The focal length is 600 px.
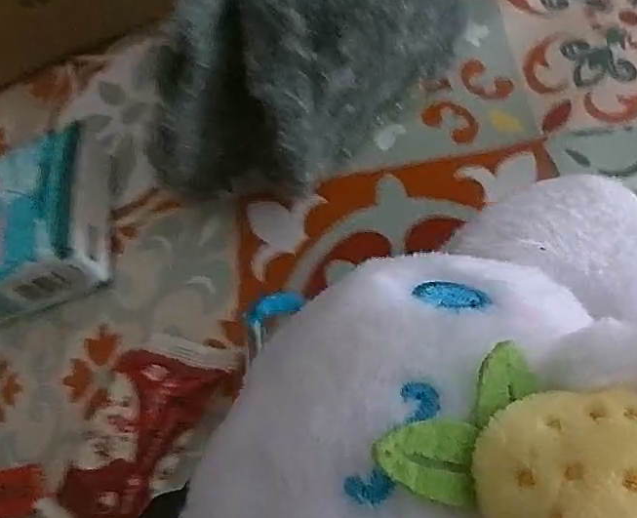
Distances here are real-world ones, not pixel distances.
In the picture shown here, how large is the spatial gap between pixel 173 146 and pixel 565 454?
4.15 inches

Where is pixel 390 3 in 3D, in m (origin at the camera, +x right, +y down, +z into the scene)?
(0.014, -0.056, 0.123)

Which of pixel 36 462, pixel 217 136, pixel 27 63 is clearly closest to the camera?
pixel 217 136

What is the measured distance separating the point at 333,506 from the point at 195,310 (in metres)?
0.108

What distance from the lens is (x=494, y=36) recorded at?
189 millimetres

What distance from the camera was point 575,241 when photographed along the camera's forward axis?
0.108 m

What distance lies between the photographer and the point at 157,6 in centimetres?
22.9

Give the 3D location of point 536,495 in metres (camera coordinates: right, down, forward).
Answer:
(0.022, 0.025, 0.057)

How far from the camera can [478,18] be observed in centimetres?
19.6

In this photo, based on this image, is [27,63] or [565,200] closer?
[565,200]

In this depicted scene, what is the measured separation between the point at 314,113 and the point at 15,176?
10.8 centimetres

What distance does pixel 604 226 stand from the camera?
0.362 feet

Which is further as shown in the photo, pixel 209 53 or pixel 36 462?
pixel 36 462

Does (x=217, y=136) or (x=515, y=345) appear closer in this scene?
(x=515, y=345)

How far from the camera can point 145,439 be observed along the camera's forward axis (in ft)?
0.445

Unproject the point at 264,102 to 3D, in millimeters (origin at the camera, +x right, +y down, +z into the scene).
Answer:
(-13, -34, 131)

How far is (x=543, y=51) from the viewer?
0.181 metres

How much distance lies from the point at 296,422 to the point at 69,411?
0.387ft

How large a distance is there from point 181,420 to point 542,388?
99mm

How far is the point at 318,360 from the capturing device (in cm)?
8.2

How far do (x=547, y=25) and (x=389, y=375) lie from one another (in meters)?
0.161

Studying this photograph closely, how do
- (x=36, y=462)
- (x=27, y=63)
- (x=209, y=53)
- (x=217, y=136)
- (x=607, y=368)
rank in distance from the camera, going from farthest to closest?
(x=27, y=63) → (x=36, y=462) → (x=217, y=136) → (x=209, y=53) → (x=607, y=368)

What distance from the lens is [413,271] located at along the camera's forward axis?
90mm
